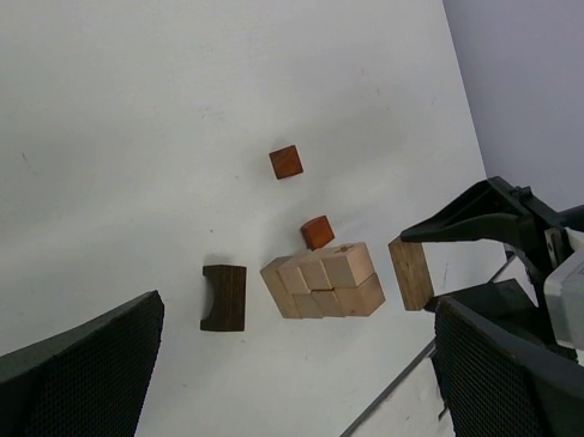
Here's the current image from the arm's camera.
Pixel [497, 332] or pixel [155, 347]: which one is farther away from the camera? pixel [155, 347]
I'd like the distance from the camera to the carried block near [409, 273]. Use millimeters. approximately 371 mm
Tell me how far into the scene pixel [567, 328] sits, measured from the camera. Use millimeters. approximately 227 mm
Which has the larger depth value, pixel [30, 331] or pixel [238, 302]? pixel [238, 302]
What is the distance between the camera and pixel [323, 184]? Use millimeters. approximately 565 mm
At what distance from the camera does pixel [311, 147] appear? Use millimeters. approximately 558 mm
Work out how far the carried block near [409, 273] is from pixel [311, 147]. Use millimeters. approximately 237 mm
